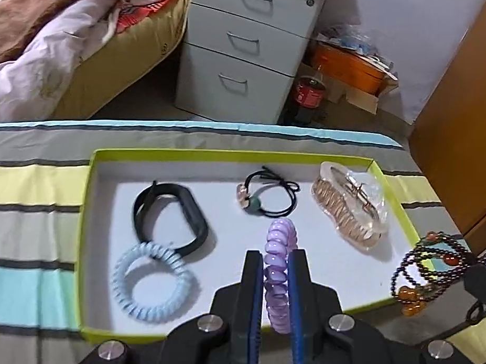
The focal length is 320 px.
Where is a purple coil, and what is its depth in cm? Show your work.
Position in the image: (282, 238)
Edges: (274, 330), (282, 218)
Apparent size = sqrt((282 - 274)**2 + (330 - 218)**2) = 112 px
Physical size ~ 4.8 cm
Distance from the camera = focal length * physical size / apparent size = 320 * 4.8 / 112 = 13.7 cm
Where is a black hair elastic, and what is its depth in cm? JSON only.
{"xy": [250, 202], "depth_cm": 27.4}
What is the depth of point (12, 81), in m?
0.37
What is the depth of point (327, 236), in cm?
28.8
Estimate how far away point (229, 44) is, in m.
0.94
